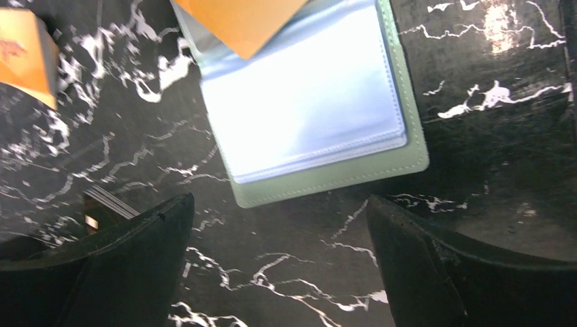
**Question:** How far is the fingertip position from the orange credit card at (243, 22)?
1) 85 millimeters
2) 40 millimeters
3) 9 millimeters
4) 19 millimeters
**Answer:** 1

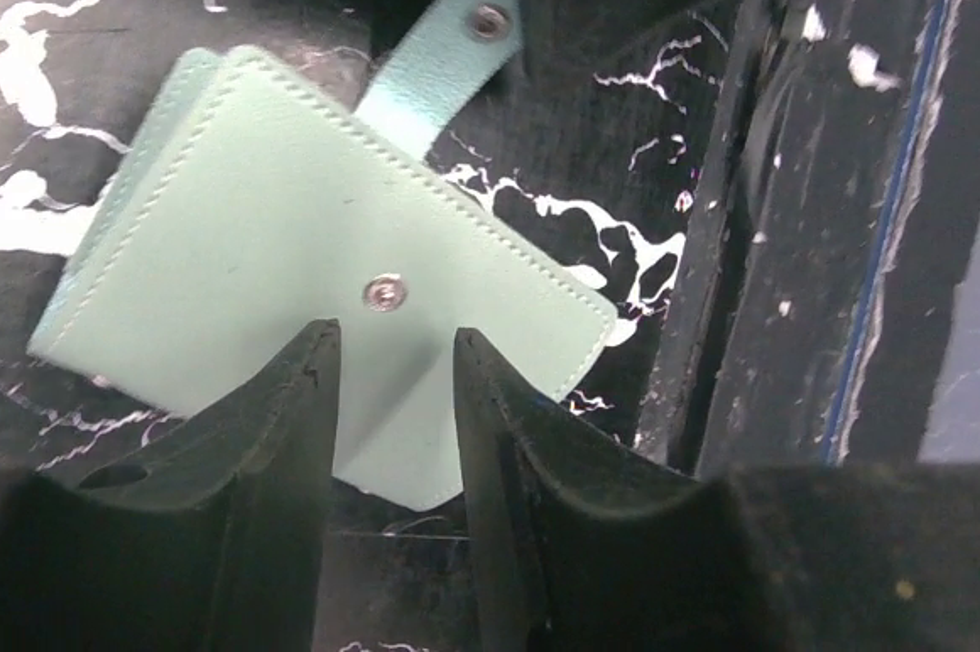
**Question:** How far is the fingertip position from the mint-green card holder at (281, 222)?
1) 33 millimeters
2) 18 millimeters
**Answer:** 1

